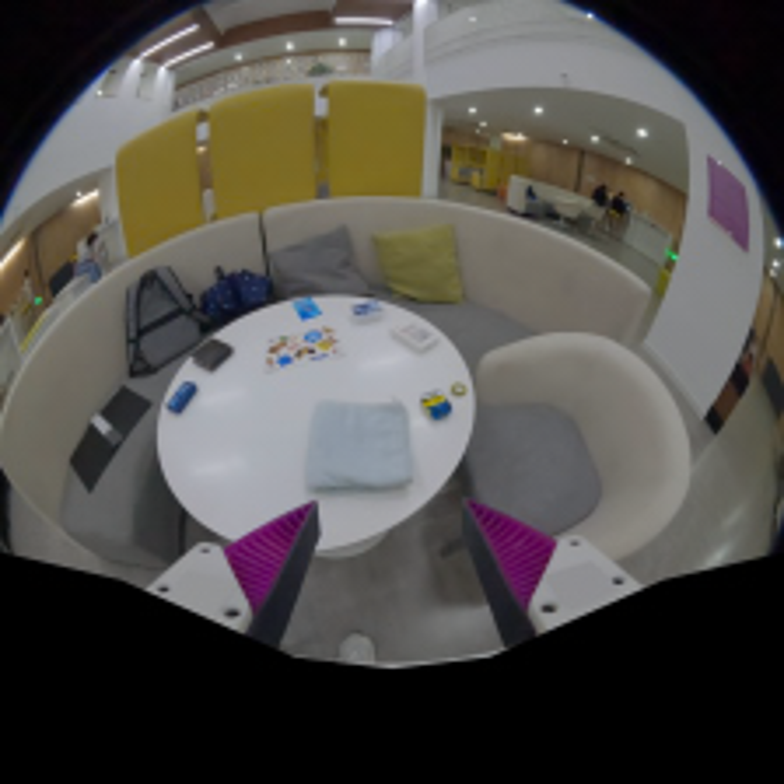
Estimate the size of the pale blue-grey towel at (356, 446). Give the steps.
True span ~ 19.3 cm
Edge pixels: (309, 446), (407, 446)
Span in pixels = 407 - 309 = 98 px
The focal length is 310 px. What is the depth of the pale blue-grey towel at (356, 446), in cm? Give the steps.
Depth = focal length * true span / span in pixels = 310 * 19.3 / 98 = 61.1 cm
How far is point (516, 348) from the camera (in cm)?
89.9
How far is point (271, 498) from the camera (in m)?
0.512
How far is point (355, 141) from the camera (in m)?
1.205
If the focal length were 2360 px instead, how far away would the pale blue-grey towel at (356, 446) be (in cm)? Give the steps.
Depth = focal length * true span / span in pixels = 2360 * 19.3 / 98 = 464.8 cm
